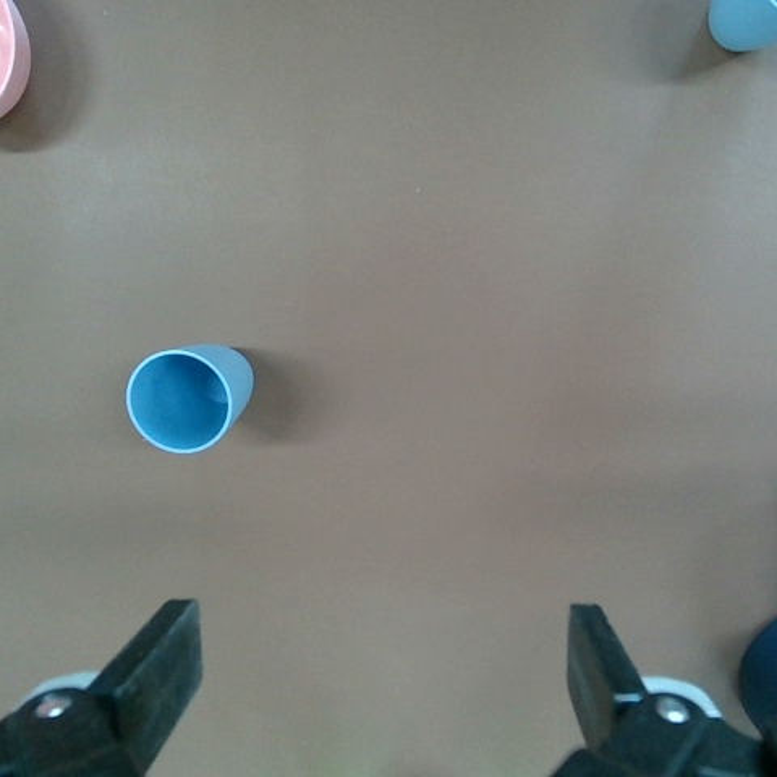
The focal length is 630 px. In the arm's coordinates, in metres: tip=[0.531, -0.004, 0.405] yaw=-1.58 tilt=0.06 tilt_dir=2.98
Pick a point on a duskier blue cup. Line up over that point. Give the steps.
Duskier blue cup: at (190, 402)
Where the gripper would land: (418, 379)
Error right in the image: about -0.195 m
Error up in the image: about -0.012 m
Image right, in the arm's axes = (cos(yaw), sin(yaw)) = (cos(-1.58), sin(-1.58)) = (-0.009, -1.000)
Image up, in the arm's axes = (-sin(yaw), cos(yaw)) = (1.000, -0.009)
Move = error right * image right + error up * image up = -0.195 * (-0.009, -1.000) + (-0.012) * (1.000, -0.009) = (-0.010, 0.195) m
Target = tip + move = (0.531, -0.004) + (-0.010, 0.195) = (0.521, 0.191) m
Distance to move = sqrt((-0.010)^2 + 0.195^2) = 0.195 m
Lined up before moving (within 0.02 m)? 0.195 >= 0.02, so no
